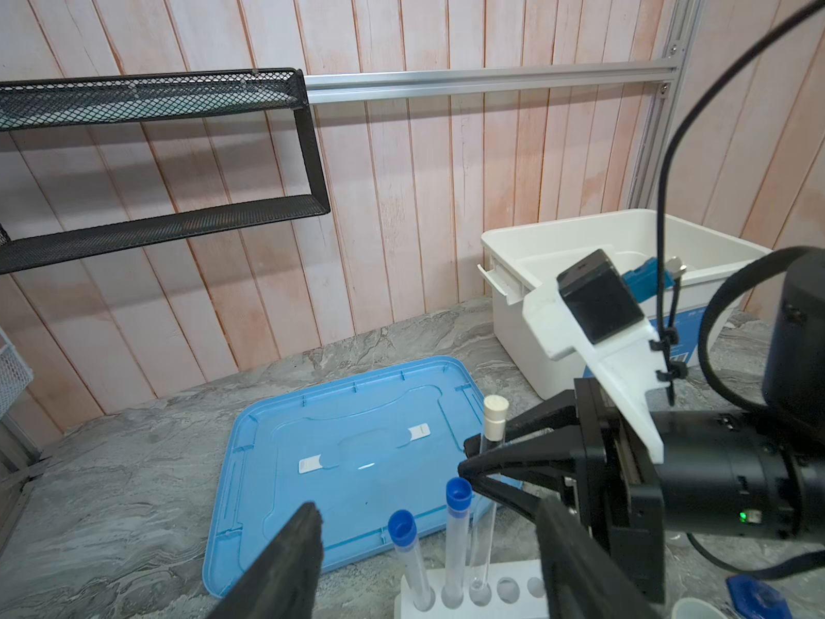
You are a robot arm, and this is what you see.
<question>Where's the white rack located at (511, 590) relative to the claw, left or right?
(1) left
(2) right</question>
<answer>2</answer>
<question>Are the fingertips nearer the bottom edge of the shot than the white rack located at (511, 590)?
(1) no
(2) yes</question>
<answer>1</answer>
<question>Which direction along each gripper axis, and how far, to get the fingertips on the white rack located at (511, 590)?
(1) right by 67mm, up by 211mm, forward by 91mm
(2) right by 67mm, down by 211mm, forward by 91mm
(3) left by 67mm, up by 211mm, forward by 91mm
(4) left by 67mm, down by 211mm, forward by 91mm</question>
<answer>2</answer>
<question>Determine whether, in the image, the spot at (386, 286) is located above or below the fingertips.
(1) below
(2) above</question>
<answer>2</answer>
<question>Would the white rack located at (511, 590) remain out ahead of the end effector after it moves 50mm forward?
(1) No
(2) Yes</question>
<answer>2</answer>
